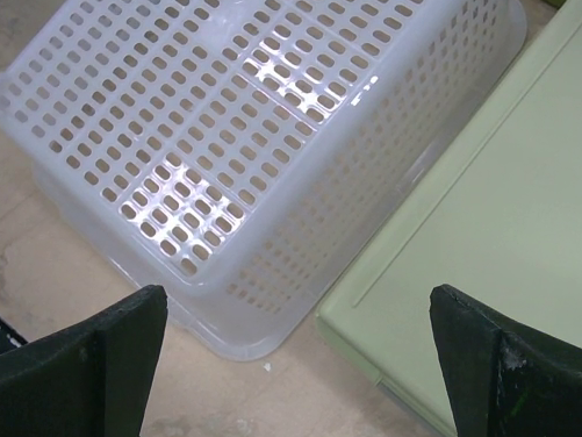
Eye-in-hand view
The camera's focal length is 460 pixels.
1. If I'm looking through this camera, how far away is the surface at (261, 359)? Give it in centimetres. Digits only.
32.3
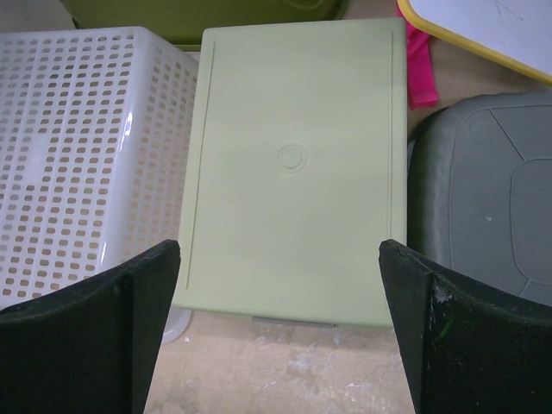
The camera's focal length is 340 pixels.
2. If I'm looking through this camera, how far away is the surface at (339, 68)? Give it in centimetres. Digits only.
29.1
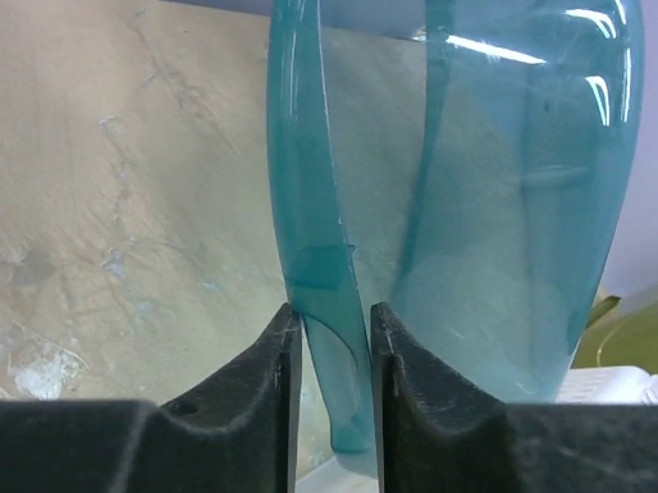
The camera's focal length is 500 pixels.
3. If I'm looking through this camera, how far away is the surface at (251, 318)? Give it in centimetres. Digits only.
26.7
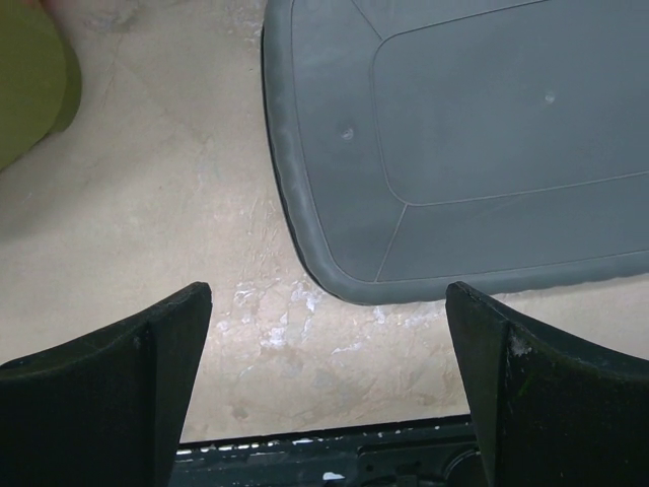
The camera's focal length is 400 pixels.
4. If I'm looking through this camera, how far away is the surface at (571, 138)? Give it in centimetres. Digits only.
22.8
